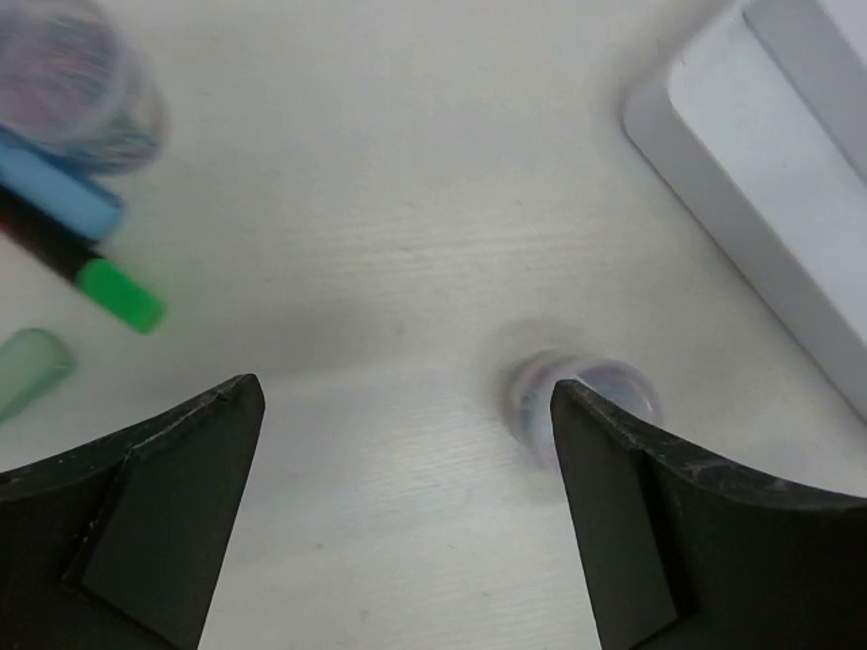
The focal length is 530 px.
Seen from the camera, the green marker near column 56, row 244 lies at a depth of 23 cm.
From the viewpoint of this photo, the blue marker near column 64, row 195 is 23 cm away.
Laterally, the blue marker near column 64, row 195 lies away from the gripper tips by 16 cm left.
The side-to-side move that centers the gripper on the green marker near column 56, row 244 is 16 cm left.
